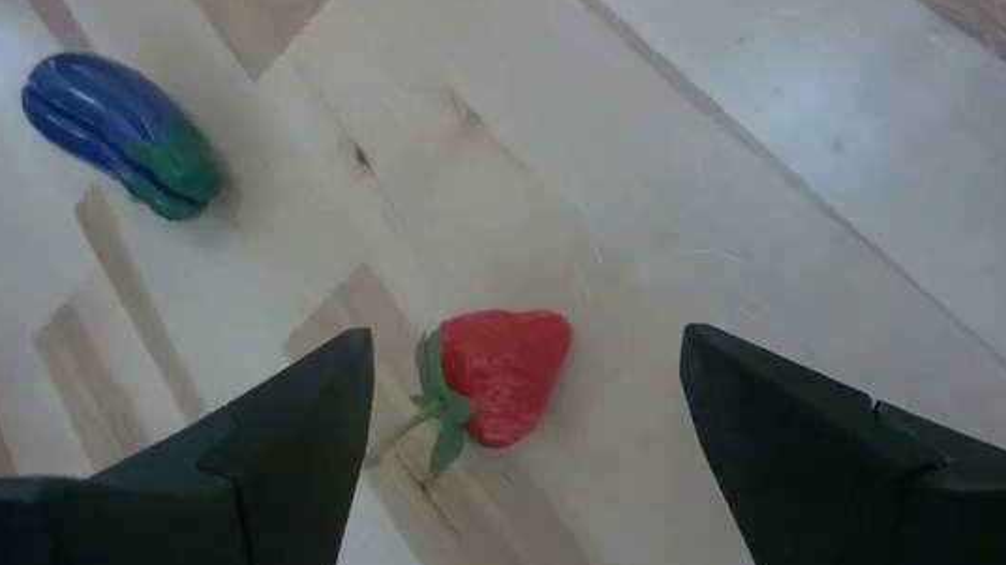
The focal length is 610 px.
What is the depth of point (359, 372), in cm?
9.4
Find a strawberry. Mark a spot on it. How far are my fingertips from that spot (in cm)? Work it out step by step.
Where the fingertips would meet: pixel (530, 347), depth ≈ 10.9 cm
Strawberry: pixel (492, 355), depth ≈ 13.1 cm
Forward = object depth − fingertip depth = 13.1 − 10.9 = 2.2 cm
Right of the fingertips ≈ -0.6 cm
Down from the fingertips ≈ 0.6 cm
Total distance = √(forward² + right² + down²) = √(2.2² + (-0.6)² + 0.6²) = 2.4 cm
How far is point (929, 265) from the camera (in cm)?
12.6
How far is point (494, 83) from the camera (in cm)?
16.8
